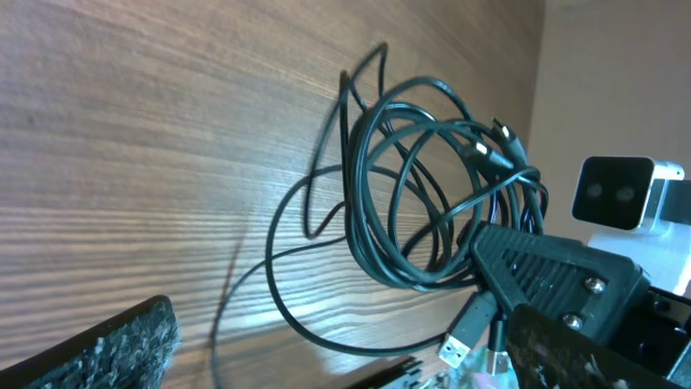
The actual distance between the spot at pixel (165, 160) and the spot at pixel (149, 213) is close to 4.1 cm.
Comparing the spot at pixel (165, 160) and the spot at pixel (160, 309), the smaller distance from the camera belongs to the spot at pixel (160, 309).
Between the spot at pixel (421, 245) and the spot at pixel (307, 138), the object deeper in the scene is the spot at pixel (421, 245).
